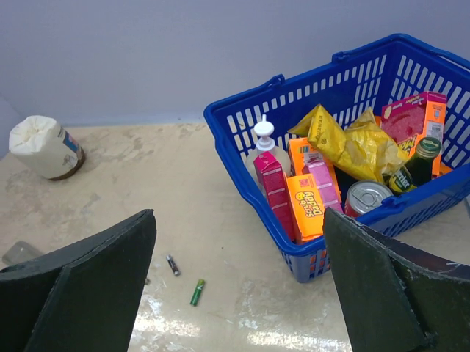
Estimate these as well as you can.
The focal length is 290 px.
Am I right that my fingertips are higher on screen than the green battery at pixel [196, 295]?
Yes.

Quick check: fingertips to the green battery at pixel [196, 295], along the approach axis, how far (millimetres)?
Approx. 78 mm.

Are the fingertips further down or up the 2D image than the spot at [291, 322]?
In the 2D image, the fingertips appear further up.

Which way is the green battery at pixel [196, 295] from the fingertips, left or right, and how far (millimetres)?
72 mm to the left or so.

